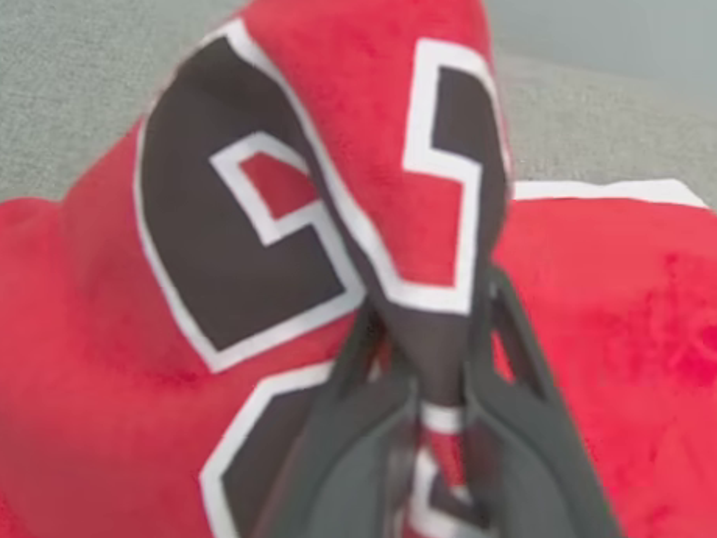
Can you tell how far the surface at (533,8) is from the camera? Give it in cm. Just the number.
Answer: 62.3
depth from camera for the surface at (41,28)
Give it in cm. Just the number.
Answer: 30.3
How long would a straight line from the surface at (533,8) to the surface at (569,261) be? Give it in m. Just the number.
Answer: 0.466
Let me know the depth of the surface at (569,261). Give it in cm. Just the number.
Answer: 22.1
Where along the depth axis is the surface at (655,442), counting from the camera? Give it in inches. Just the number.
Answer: 7.5
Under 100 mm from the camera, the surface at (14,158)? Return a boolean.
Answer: false
